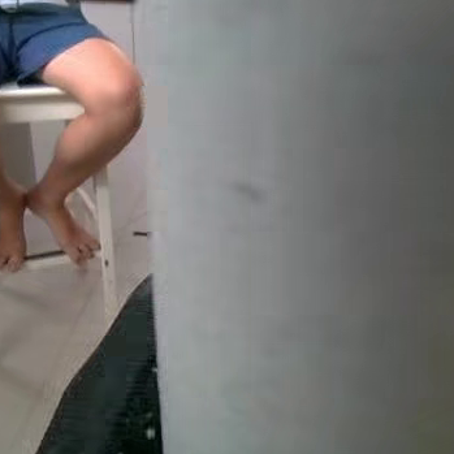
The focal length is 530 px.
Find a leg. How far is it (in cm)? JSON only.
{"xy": [93, 70], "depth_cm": 102.3}
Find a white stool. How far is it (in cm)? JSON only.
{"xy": [9, 103], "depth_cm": 102.5}
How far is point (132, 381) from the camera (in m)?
0.065
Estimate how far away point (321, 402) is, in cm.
5.8
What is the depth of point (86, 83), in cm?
102.1
